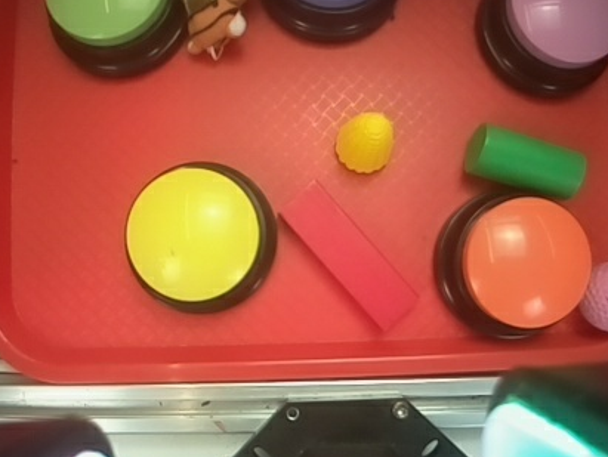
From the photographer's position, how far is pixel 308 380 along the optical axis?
0.894 ft

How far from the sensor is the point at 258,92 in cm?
30.1

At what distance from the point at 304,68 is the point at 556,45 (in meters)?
0.147

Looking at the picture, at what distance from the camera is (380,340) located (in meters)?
0.283

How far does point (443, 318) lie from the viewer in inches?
11.18

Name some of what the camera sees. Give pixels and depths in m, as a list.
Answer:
- green cylinder [527, 160]: 0.273 m
- red tray [80, 323]: 0.284 m
- yellow corn cob [366, 141]: 0.275 m
- yellow button [196, 235]: 0.257 m
- orange button [527, 262]: 0.255 m
- red block [351, 253]: 0.277 m

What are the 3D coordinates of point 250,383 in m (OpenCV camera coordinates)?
(-0.031, 0.089, 0.276)

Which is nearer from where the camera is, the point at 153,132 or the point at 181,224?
the point at 181,224

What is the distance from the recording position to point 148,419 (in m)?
0.273

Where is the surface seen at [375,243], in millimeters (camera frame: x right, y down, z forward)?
(42, 8, 290)

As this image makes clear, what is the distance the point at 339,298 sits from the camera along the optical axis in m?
0.285

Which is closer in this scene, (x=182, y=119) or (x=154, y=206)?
(x=154, y=206)

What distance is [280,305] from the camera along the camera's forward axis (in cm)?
28.5

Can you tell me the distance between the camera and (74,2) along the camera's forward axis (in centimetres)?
28.1

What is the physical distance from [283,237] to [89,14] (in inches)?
6.64

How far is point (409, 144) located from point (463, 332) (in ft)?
0.384

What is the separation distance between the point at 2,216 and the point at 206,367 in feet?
0.505
